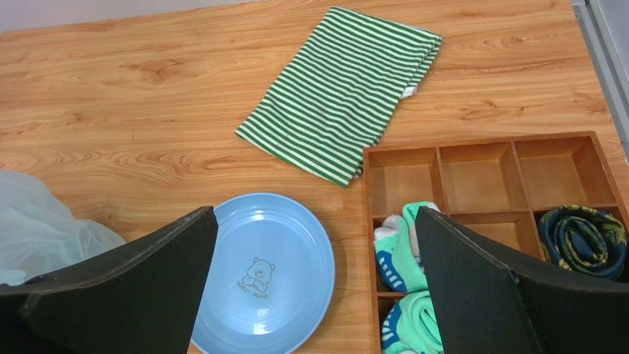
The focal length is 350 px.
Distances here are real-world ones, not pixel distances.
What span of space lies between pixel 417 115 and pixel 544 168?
17.0 centimetres

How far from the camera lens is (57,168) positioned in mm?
562

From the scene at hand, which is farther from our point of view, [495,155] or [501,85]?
[501,85]

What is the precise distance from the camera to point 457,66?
50.5 centimetres

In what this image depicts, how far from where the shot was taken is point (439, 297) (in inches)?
4.80

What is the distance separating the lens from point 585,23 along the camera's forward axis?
53.7 centimetres

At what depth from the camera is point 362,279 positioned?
0.405 m

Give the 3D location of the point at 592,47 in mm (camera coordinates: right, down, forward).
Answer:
(425, -198, 518)

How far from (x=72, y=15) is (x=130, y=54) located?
0.621 ft

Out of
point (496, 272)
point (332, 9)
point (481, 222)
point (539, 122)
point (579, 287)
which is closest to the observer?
point (579, 287)

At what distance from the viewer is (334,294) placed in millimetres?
404

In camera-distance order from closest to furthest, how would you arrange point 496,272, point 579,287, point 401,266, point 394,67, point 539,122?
point 579,287, point 496,272, point 401,266, point 539,122, point 394,67

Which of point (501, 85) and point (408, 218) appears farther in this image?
point (501, 85)

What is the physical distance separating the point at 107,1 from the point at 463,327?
815mm

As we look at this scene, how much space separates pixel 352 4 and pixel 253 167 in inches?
13.39

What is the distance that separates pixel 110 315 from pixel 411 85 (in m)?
0.479

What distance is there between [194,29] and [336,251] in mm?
495

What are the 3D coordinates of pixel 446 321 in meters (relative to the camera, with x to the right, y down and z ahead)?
(0.044, 0.048, 0.114)

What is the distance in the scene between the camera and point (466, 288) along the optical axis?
98mm

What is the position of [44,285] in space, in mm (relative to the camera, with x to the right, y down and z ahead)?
(-54, 22, 69)

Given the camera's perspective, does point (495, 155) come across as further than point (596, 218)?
Yes

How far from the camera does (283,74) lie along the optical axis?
0.543 m

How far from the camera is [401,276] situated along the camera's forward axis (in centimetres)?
32.9
